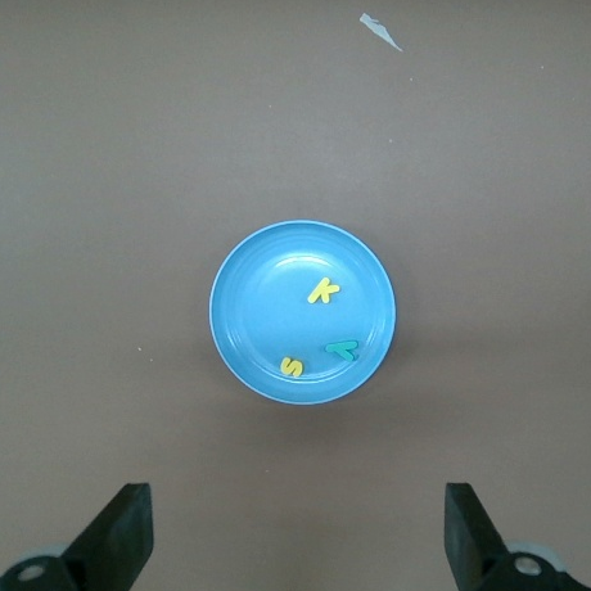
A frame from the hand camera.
whats the distance gripper tips -> the blue plate seen at <303, 306>
Answer: roughly 38.6 centimetres
